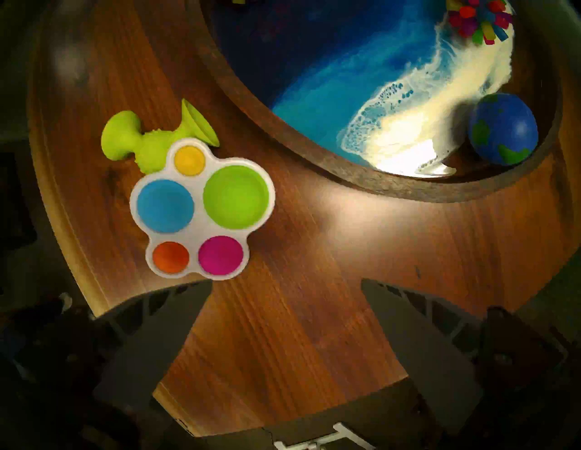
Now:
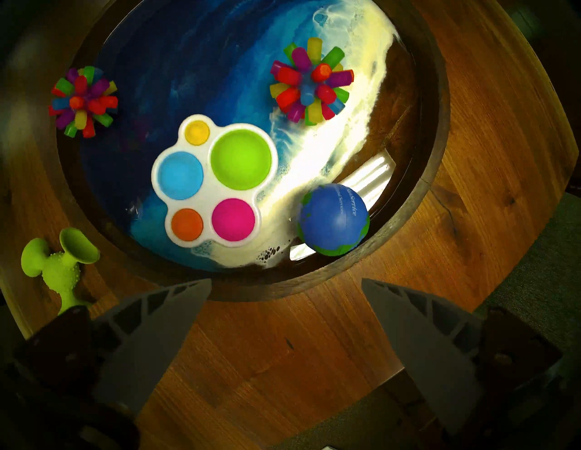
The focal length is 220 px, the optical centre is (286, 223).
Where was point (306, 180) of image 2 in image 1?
[467, 93]
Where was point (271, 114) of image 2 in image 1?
[435, 26]
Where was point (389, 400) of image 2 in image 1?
[410, 385]
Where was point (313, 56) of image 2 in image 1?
out of view
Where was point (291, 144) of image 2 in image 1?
[455, 57]
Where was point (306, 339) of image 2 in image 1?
[435, 270]
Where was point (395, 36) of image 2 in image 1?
[514, 10]
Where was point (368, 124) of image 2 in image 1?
[510, 64]
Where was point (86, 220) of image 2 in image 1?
[236, 78]
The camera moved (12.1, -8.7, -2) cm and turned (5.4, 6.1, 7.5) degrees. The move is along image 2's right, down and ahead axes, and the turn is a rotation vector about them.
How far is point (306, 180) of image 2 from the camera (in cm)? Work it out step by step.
In image 1: (467, 93)
Lens distortion: too large to triangulate
Estimated depth ≈ 22.9 cm
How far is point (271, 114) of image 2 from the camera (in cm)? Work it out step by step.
In image 1: (435, 26)
Lens distortion: too large to triangulate
Estimated depth ≈ 22.3 cm
